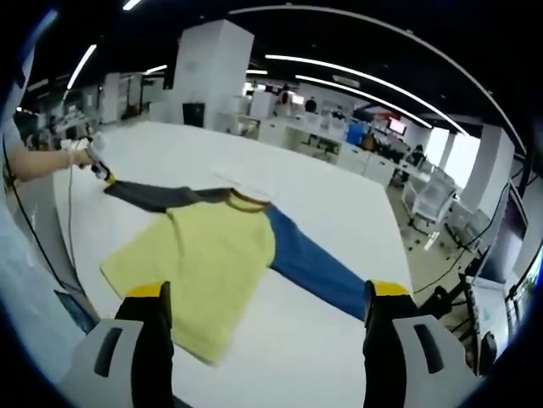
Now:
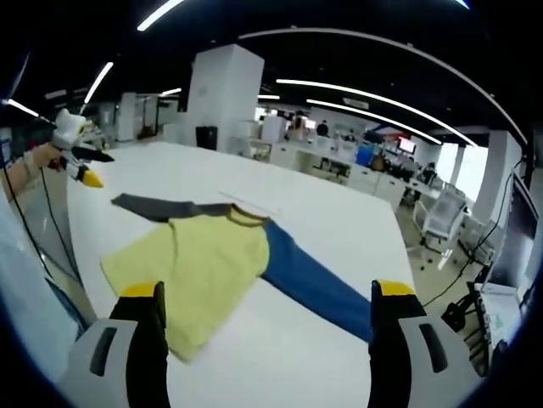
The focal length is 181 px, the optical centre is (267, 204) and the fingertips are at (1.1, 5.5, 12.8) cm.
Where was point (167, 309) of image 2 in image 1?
[173, 309]
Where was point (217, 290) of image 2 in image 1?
[227, 283]
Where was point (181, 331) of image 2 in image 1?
[197, 331]
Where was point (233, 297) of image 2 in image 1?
[245, 290]
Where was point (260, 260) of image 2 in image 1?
[267, 249]
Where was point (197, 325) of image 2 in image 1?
[215, 324]
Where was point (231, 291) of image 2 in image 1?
[243, 285]
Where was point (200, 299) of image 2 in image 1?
[212, 295]
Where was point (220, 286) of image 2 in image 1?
[230, 280]
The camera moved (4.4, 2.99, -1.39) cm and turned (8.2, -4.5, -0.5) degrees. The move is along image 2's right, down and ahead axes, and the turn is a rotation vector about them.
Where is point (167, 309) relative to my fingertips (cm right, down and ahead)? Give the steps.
In image 1: (173, 309)
Lens distortion: too large to triangulate
Depth by eye ≈ 22.4 cm
Right of the camera ≈ -16.3 cm
Down from the camera ≈ 17.1 cm
Offset = (right, down, depth) − fingertips = (-16.3, 17.1, 22.4) − (1.1, 5.5, 12.8) = (-17.4, 11.6, 9.6) cm
Between the fingers? no
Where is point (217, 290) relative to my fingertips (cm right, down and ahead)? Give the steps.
In image 1: (227, 283)
Lens distortion: too large to triangulate
Depth by eye ≈ 29.1 cm
Right of the camera ≈ -9.0 cm
Down from the camera ≈ 15.4 cm
Offset = (right, down, depth) − fingertips = (-9.0, 15.4, 29.1) − (1.1, 5.5, 12.8) = (-10.1, 9.9, 16.3) cm
Between the fingers? no
